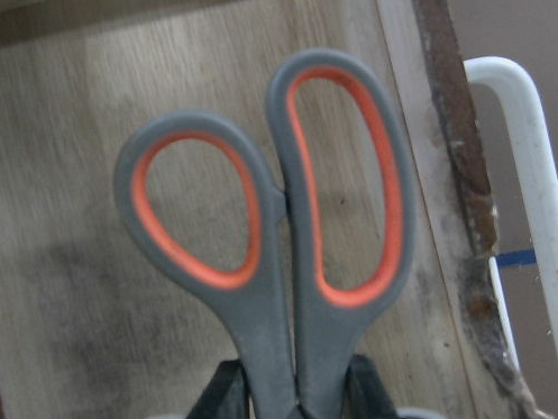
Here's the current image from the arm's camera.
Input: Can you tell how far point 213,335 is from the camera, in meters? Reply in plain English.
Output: Relative to the camera, point 213,335 sits at a depth of 0.216 m.
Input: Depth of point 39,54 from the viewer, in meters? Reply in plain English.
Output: Along the camera's viewing axis, point 39,54 is 0.204 m out.
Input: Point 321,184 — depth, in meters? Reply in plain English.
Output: From where the picture was taken, point 321,184 is about 0.217 m away.
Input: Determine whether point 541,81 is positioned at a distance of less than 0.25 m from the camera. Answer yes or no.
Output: no
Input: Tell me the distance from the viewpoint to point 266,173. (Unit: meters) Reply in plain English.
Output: The picture puts point 266,173 at a depth of 0.136 m.
